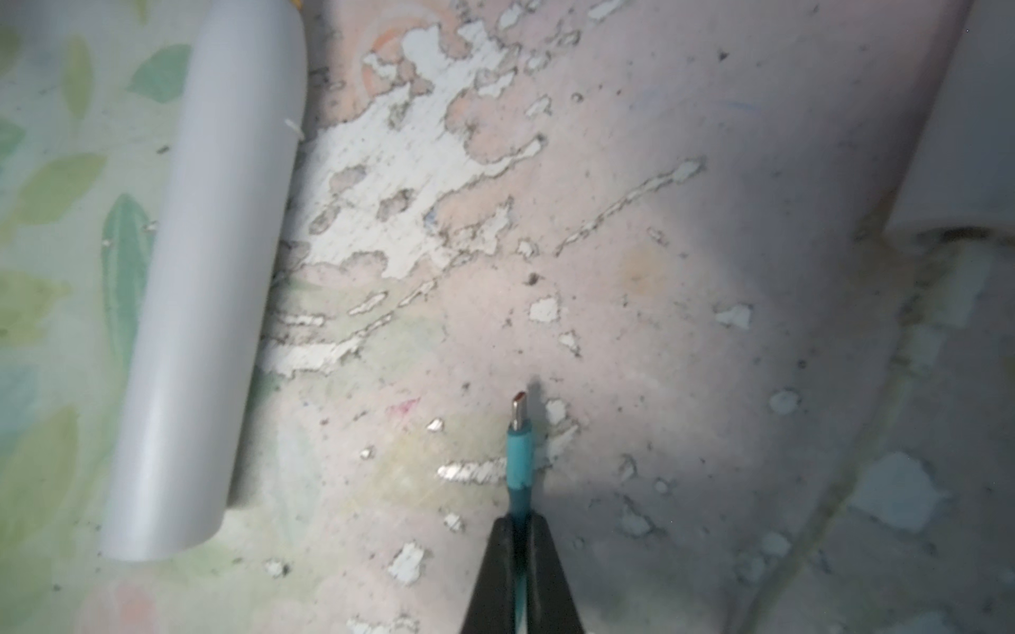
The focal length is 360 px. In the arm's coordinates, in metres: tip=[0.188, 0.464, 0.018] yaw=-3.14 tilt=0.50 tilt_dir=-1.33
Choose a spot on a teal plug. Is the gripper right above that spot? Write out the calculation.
Teal plug: at (518, 445)
Spot straight below the gripper: (515, 527)
Error right in the picture ≈ 0.002 m
Error up in the picture ≈ 0.023 m
Picture right, in the arm's axes = (cos(yaw), sin(yaw)) = (cos(-3.14), sin(-3.14)) = (-1.000, -0.002)
Picture up, in the arm's axes = (-sin(yaw), cos(yaw)) = (0.002, -1.000)
Move = error right * picture right + error up * picture up = 0.002 * (-1.000, -0.002) + 0.023 * (0.002, -1.000) = (-0.002, -0.023) m
Target = tip + move = (0.188, 0.464) + (-0.002, -0.023) = (0.186, 0.441) m
Distance to move = sqrt((-0.002)^2 + (-0.023)^2) = 0.023 m
Lined up (within 0.02 m)? 0.023 >= 0.02, so no
